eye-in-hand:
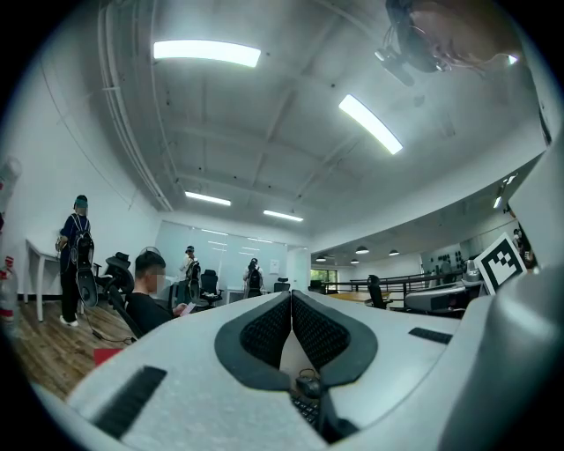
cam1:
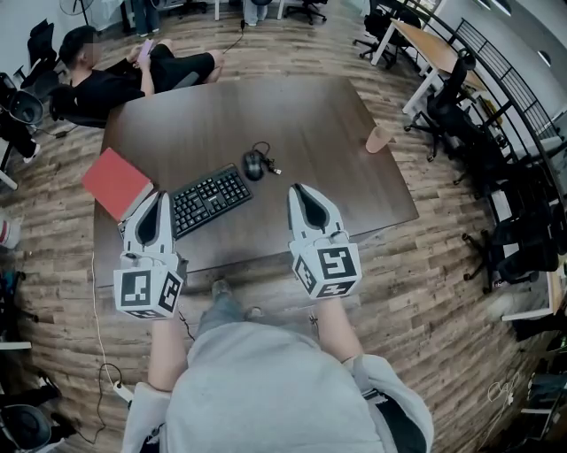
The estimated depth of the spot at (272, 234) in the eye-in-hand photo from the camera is 4.8 m.
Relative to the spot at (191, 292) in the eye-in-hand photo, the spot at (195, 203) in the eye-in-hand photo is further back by 1.8 m.
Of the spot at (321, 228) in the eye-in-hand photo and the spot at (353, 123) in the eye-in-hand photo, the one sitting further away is the spot at (321, 228) in the eye-in-hand photo.
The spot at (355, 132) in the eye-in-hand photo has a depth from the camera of 2.2 m.
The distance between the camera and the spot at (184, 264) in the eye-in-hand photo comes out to 2.4 m.
